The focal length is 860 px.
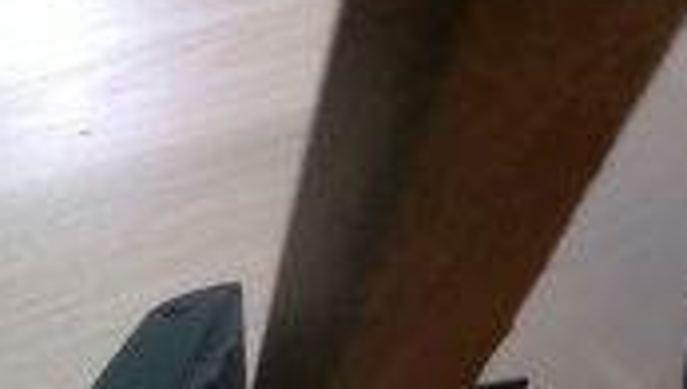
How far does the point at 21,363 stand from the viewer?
236 mm

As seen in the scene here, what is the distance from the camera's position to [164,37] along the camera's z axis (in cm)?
35.9

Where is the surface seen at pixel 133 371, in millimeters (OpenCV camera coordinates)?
(-20, 17, 82)

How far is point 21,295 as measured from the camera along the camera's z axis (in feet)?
0.828

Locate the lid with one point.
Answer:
(474, 132)

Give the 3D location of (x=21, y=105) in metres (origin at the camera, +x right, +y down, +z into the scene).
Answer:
(-0.112, -0.030, 0.311)

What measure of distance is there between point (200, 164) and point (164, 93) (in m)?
0.040

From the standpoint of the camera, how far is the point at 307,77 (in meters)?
0.360

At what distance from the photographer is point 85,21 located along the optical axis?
354 millimetres

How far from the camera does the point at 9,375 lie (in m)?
0.233

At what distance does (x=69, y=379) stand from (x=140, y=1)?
0.616ft

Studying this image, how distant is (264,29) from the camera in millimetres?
378

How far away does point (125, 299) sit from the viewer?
259 millimetres
